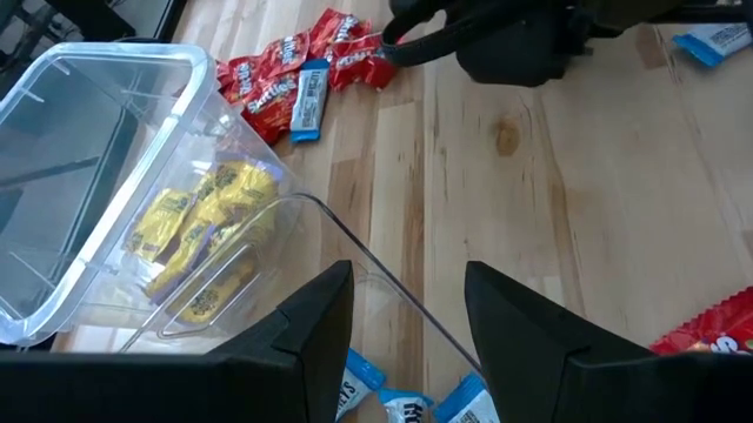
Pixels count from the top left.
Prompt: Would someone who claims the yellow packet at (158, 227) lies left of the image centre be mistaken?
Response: no

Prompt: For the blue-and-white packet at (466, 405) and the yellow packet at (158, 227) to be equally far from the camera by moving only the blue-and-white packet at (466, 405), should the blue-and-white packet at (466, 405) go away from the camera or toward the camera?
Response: away from the camera

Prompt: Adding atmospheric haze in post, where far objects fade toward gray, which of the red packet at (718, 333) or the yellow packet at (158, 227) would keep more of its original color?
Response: the red packet

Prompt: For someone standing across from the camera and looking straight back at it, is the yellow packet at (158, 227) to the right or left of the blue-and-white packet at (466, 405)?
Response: right

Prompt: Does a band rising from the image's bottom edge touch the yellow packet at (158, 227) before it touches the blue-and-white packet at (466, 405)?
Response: no

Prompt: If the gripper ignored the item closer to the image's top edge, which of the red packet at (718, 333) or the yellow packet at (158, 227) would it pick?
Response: the red packet

